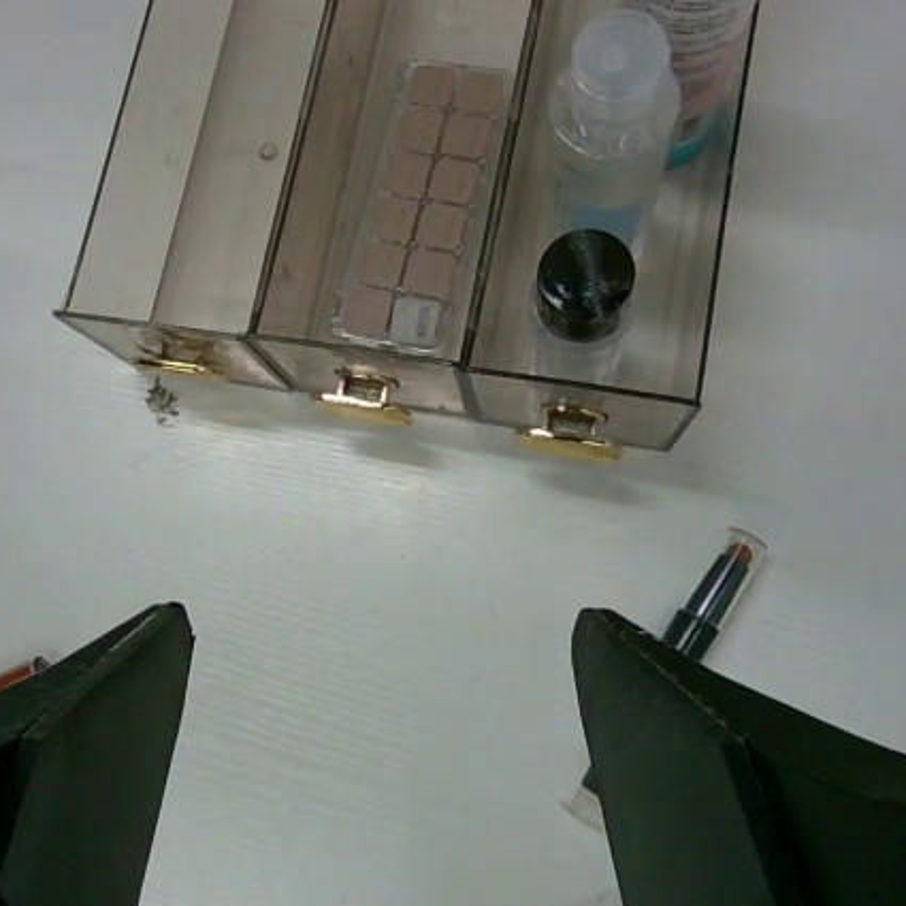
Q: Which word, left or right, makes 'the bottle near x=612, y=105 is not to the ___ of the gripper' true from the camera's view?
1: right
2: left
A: 2: left
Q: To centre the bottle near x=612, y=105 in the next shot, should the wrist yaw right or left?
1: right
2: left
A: 1: right
